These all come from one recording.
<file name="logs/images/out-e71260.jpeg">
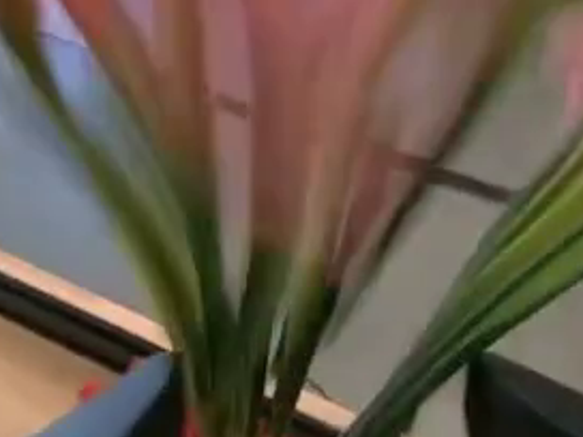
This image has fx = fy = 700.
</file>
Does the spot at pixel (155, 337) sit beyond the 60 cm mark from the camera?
no
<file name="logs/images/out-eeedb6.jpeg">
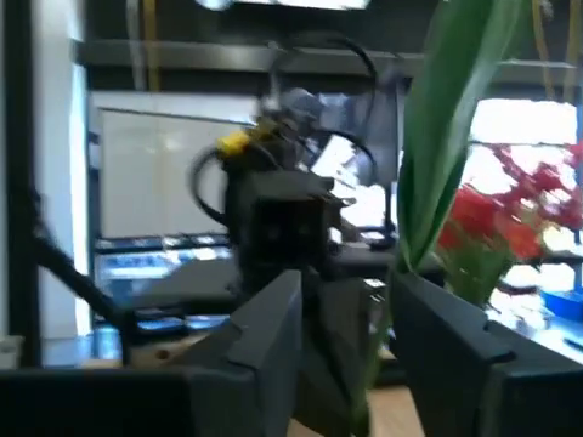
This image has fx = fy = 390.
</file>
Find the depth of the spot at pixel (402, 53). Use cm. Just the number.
334.5
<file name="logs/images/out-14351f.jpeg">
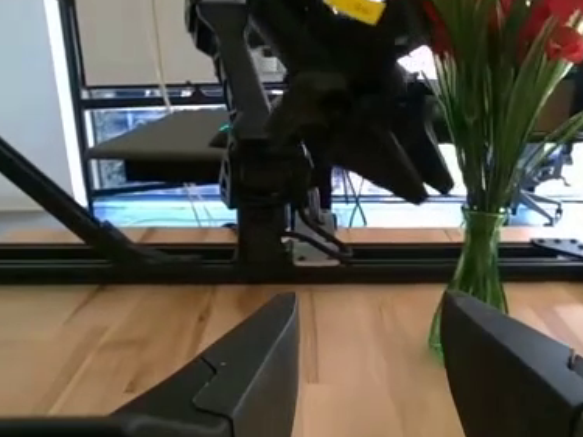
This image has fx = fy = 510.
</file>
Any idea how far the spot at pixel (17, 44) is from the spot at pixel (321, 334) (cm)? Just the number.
317.1
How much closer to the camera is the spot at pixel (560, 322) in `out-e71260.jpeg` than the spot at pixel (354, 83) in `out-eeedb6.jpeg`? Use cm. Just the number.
173.3
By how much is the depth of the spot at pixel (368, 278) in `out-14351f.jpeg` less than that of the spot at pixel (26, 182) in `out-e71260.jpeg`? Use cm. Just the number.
127.3
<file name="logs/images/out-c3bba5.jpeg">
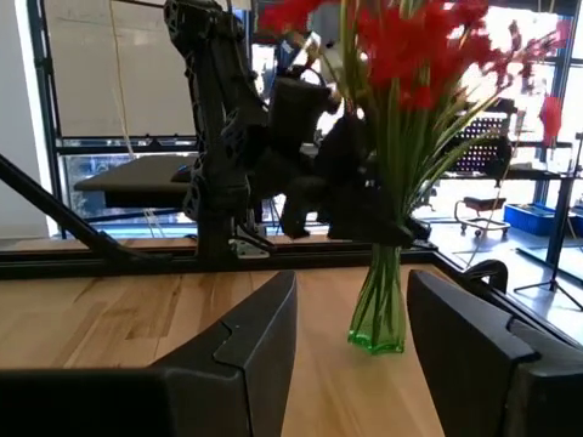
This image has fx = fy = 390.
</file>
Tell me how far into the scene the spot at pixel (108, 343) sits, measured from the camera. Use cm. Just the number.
42.8
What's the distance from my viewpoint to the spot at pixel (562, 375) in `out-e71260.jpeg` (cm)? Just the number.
151.1
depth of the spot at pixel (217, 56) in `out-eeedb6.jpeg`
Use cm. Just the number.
318.4
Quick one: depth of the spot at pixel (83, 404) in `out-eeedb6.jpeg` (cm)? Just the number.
3.7
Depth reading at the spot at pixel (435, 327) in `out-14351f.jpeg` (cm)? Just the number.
43.9
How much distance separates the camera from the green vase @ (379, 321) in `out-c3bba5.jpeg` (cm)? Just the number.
39.5
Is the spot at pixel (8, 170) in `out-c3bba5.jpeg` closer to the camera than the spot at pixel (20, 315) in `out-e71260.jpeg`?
no
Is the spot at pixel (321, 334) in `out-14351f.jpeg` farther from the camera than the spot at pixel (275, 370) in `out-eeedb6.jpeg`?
yes
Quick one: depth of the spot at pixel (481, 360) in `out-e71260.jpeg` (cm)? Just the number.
10.2
